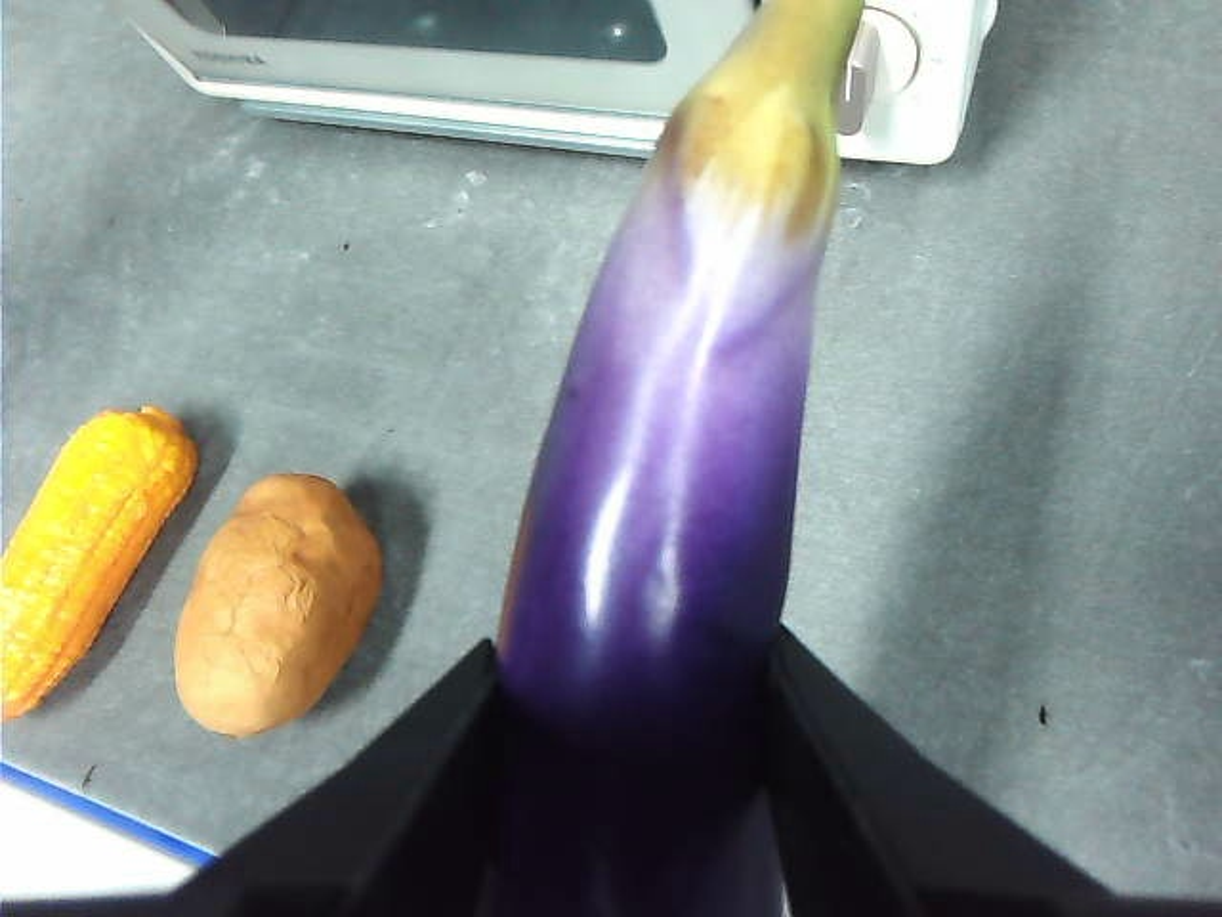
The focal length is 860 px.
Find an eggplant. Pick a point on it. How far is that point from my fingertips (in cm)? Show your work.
Where the fingertips would meet: pixel (633, 662), depth ≈ 12.3 cm
Eggplant: pixel (652, 558), depth ≈ 9.4 cm
Ahead = object depth - fingertip depth = 9.4 - 12.3 = -2.9 cm
Right of the fingertips ≈ 0.2 cm
Down from the fingertips ≈ -1.8 cm
Straight-line distance = √(ahead² + right² + down²) = √((-2.9)² + 0.2² + (-1.8)²) = 3.4 cm
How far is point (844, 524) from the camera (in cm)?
30.5
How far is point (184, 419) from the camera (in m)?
0.395
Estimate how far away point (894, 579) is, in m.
0.294
